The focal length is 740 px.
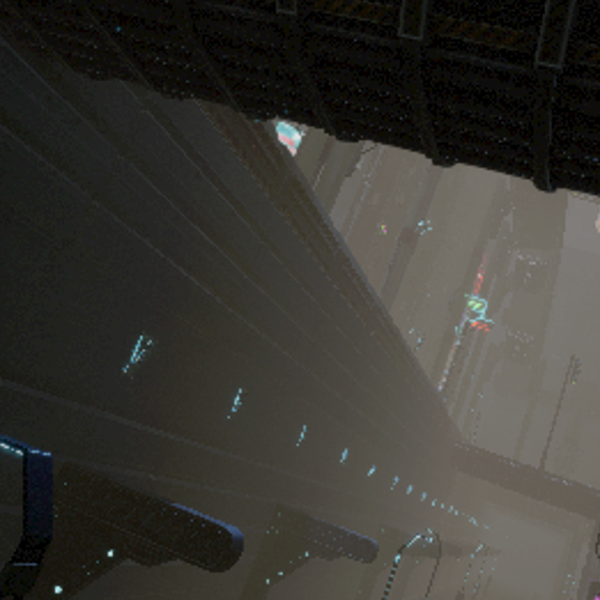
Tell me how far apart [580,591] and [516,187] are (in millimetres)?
36981

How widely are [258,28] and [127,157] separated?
6520 millimetres

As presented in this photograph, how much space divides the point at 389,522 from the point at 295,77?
132 ft

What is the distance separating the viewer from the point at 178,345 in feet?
56.5

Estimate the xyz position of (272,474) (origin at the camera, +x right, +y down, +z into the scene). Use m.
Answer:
(-0.65, 5.41, 24.31)

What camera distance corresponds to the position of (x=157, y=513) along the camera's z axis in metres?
13.7

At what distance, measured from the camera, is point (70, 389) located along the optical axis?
14.4 meters

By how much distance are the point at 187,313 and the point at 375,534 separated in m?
28.3

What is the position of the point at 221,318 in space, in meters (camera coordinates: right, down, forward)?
(-1.70, 0.35, 18.16)

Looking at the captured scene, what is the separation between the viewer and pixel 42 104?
1132cm

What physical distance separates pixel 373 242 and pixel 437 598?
106ft

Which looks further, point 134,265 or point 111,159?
point 134,265

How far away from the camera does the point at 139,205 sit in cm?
1405

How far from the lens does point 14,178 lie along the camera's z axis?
37.2 ft

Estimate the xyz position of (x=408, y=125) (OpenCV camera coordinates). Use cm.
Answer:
(127, -202, 821)

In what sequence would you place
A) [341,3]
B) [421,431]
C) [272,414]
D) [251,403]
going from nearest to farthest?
[341,3] < [251,403] < [272,414] < [421,431]

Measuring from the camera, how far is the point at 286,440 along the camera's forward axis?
2513cm

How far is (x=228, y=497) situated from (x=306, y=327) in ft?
17.7

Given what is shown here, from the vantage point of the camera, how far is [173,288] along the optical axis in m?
15.9

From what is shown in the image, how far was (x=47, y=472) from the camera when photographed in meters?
7.03

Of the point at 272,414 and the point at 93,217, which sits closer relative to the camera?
the point at 93,217

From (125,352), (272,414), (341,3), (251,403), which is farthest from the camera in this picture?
(272,414)

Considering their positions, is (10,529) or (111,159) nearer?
(111,159)
